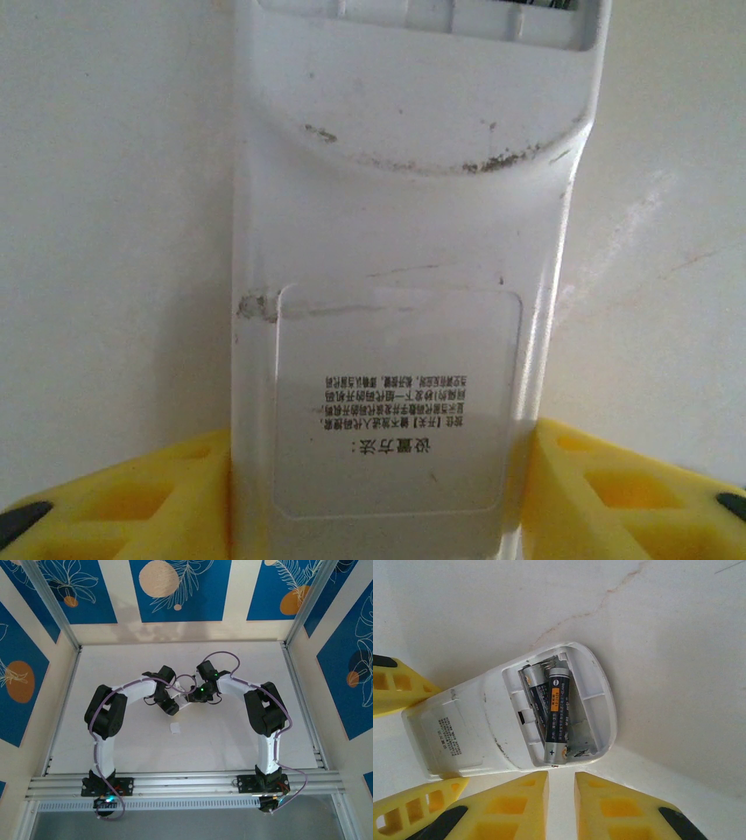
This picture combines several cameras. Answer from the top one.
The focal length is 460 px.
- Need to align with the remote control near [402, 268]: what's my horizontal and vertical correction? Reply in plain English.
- Move 0.3 cm to the right and 4.3 cm up.
